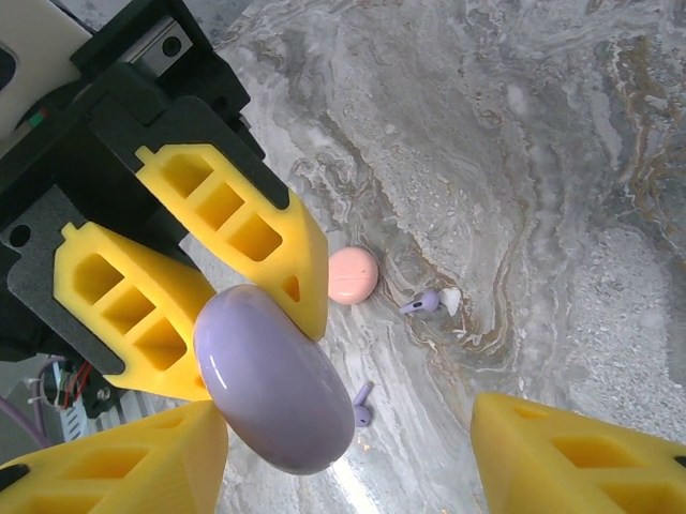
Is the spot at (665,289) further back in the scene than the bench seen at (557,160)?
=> nope
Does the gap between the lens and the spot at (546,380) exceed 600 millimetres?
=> nope
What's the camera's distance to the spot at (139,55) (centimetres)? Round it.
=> 12
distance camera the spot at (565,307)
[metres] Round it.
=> 0.28
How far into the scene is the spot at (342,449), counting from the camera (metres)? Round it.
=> 0.10
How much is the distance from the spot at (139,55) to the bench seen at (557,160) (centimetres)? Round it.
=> 30
